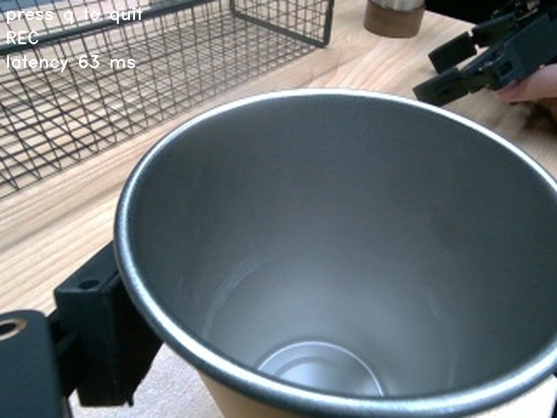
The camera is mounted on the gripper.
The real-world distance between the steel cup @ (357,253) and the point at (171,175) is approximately 7 centimeters.
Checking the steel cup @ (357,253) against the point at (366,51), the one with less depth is the steel cup @ (357,253).
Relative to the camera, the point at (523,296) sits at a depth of 7 centimeters.
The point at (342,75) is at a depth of 36 centimeters.
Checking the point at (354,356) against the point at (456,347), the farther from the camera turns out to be the point at (354,356).
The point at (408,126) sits 9 centimeters from the camera.
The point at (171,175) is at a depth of 8 centimeters.
